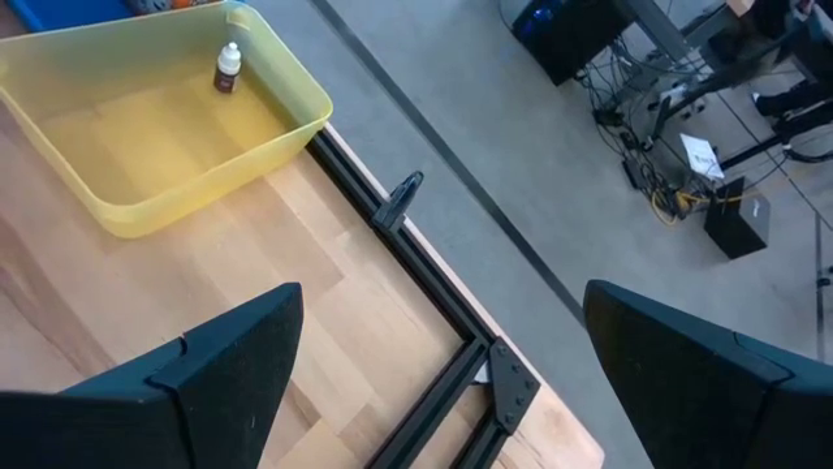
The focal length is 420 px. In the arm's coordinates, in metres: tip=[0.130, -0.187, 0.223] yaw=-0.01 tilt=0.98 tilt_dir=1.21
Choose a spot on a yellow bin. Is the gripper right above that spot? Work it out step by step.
Yellow bin: pixel (151, 142)
Going straight down, the gripper lands at: (272, 412)
Error right in the picture ~ -0.125 m
Error up in the picture ~ 0.185 m
Picture right, in the arm's axes = (cos(yaw), sin(yaw)) = (cos(-0.01), sin(-0.01)) = (1.000, -0.010)
Picture up, in the arm's axes = (-sin(yaw), cos(yaw)) = (0.010, 1.000)
Move = error right * picture right + error up * picture up = -0.125 * (1.000, -0.010) + 0.185 * (0.010, 1.000) = (-0.123, 0.186) m
Target = tip + move = (0.130, -0.187) + (-0.123, 0.186) = (0.007, -0.001) m
Length of the move = sqrt((-0.123)**2 + 0.186**2) = 0.223 m
Lined up (within 0.02 m)? 0.223 >= 0.02, so no
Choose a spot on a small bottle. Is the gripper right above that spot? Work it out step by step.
Small bottle: pixel (229, 60)
Going straight down, the gripper lands at: (272, 412)
Error right in the picture ~ -0.089 m
Error up in the picture ~ 0.258 m
Picture right, in the arm's axes = (cos(yaw), sin(yaw)) = (cos(-0.01), sin(-0.01)) = (1.000, -0.010)
Picture up, in the arm's axes = (-sin(yaw), cos(yaw)) = (0.010, 1.000)
Move = error right * picture right + error up * picture up = -0.089 * (1.000, -0.010) + 0.258 * (0.010, 1.000) = (-0.086, 0.259) m
Target = tip + move = (0.130, -0.187) + (-0.086, 0.259) = (0.044, 0.072) m
Length of the move = sqrt((-0.086)**2 + 0.259**2) = 0.273 m
Lined up (within 0.02 m)? 0.273 >= 0.02, so no
